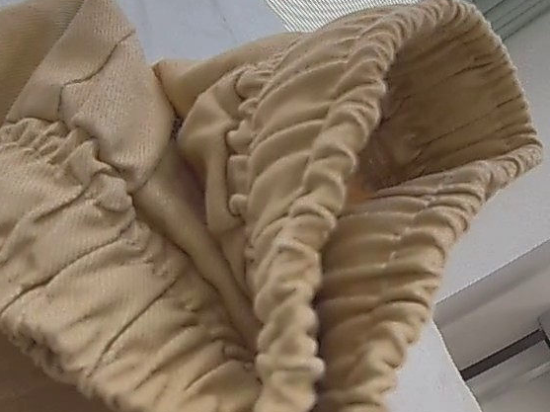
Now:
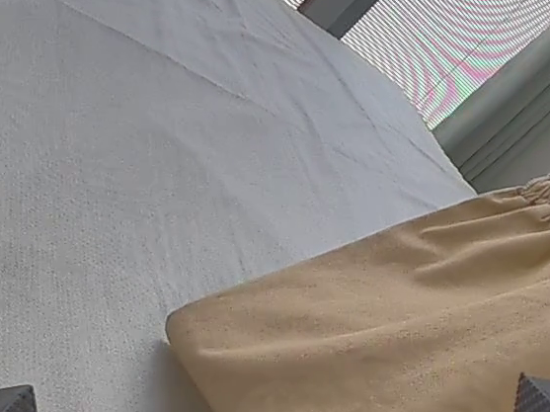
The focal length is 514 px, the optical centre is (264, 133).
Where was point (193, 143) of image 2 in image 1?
out of view
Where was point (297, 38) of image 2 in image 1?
out of view
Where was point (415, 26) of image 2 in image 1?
out of view
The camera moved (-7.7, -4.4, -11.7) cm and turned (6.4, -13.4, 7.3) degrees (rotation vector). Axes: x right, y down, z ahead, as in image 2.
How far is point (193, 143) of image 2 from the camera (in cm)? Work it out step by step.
In image 1: out of view, so can't triangulate
Depth by eye ≈ 45.1 cm
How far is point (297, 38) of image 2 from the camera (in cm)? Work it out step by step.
In image 1: out of view, so can't triangulate
Depth by eye ≈ 108.7 cm
